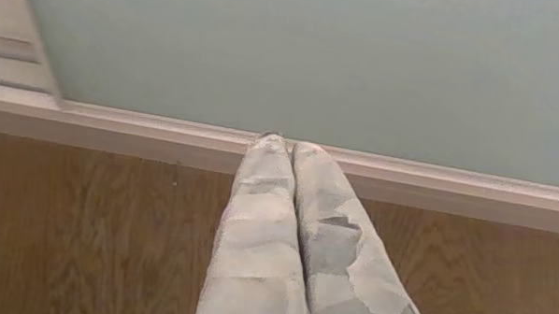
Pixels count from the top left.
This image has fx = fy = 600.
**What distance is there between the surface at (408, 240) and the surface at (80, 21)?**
approx. 45.7 centimeters

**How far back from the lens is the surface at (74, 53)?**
approx. 61.2 centimeters

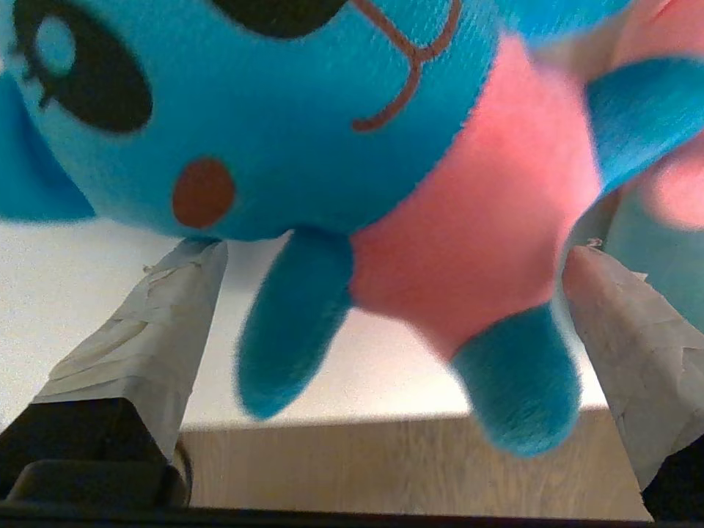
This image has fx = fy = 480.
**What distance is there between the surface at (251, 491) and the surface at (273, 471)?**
approx. 4.0 centimeters

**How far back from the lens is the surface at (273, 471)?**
approx. 68.0 centimeters

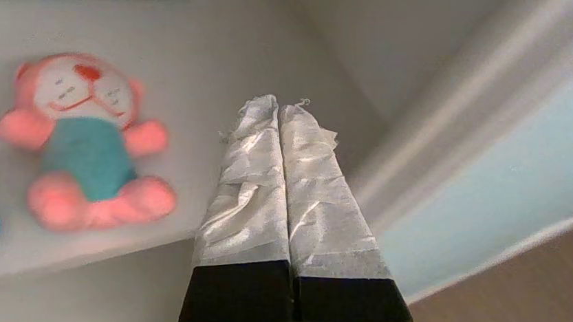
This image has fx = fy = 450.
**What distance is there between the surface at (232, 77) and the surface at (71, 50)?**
approx. 21.0 centimeters

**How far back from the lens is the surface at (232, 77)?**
approx. 60.2 centimeters

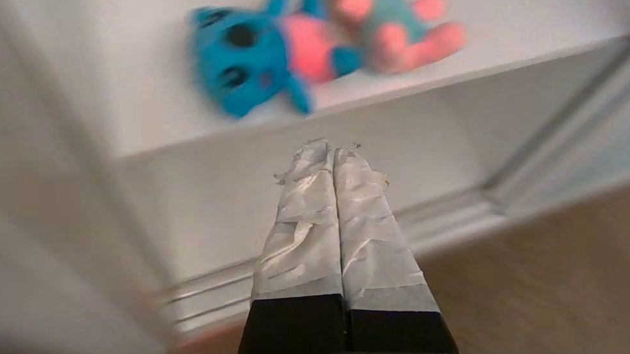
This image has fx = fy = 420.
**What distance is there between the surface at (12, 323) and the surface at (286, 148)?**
approx. 67.7 centimeters

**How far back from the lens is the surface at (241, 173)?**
approx. 93.6 centimeters

